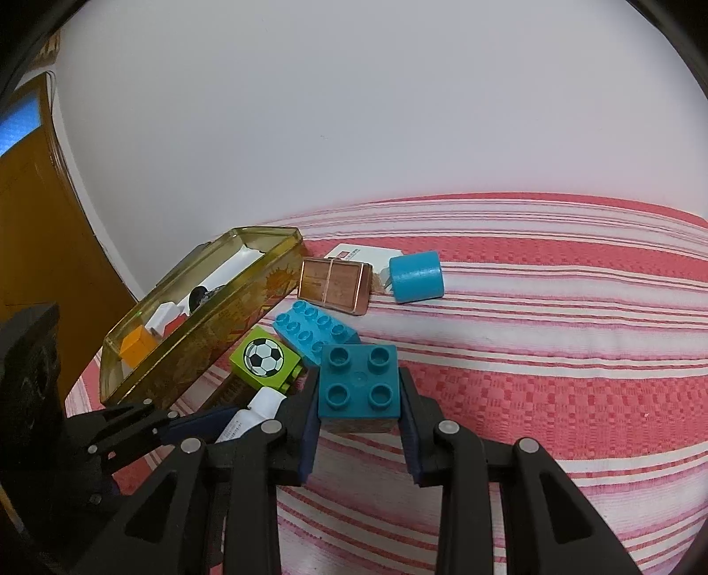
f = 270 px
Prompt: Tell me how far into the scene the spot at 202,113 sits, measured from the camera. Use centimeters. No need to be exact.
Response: 41 centimeters

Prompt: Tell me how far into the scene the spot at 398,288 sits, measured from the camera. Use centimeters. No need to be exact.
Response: 21 centimeters

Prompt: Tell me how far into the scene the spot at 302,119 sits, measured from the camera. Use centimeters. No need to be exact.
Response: 38 centimeters

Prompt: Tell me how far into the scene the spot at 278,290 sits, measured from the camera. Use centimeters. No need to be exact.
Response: 28 centimeters

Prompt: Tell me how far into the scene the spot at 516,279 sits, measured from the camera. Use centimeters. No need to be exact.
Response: 20 centimeters

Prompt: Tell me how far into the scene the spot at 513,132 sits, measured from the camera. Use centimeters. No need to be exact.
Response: 28 centimeters

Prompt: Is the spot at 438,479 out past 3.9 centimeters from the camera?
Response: yes

